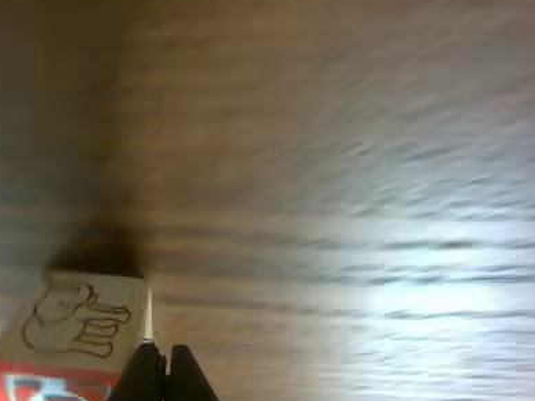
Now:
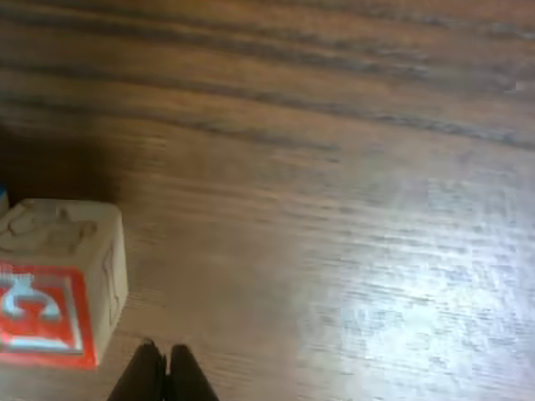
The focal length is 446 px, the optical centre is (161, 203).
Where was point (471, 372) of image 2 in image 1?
out of view
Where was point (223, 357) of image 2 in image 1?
out of view
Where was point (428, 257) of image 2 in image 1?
hidden
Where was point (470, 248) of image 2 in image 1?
hidden
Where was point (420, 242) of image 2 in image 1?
hidden
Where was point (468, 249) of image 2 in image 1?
hidden
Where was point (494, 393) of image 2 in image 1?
out of view
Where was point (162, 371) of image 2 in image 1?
on the gripper
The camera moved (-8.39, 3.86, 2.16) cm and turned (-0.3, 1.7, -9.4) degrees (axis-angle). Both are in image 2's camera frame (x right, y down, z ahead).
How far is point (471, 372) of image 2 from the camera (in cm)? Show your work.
In image 1: out of view, so can't triangulate
Estimated depth ~ 12.2 cm
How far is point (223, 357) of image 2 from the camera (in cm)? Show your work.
In image 1: out of view, so can't triangulate
Estimated depth ~ 13.5 cm
